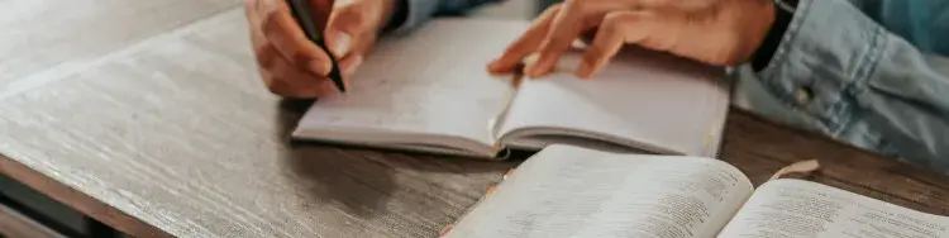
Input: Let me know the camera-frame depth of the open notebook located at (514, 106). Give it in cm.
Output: Approx. 119.0 cm.
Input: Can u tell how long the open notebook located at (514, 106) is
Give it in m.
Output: Approx. 0.275 m.
